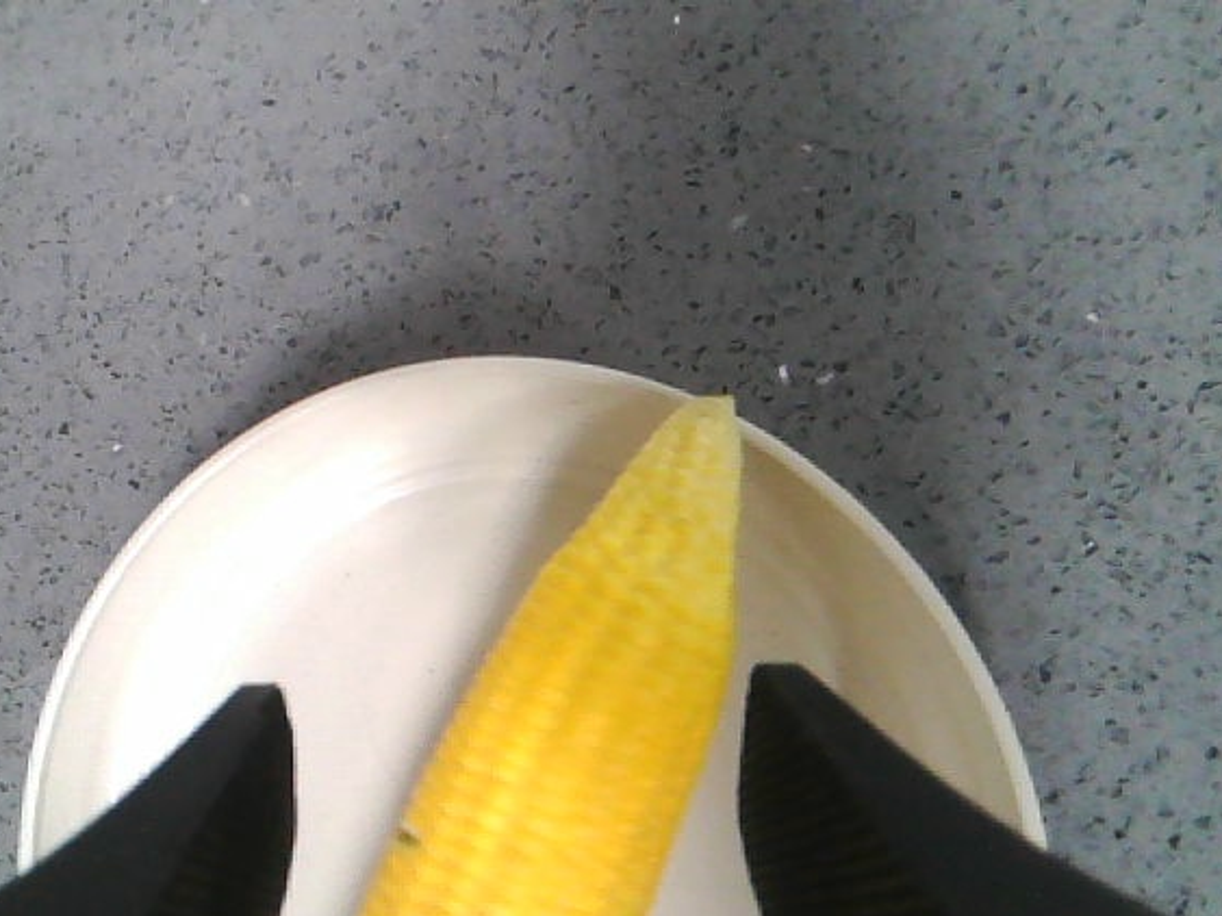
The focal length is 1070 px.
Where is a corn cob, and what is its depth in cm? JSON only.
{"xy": [508, 899], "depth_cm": 14.9}
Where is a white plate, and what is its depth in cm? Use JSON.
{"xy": [350, 552], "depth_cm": 22.7}
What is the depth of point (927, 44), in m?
0.219
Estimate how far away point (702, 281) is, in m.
0.225
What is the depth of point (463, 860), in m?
0.153
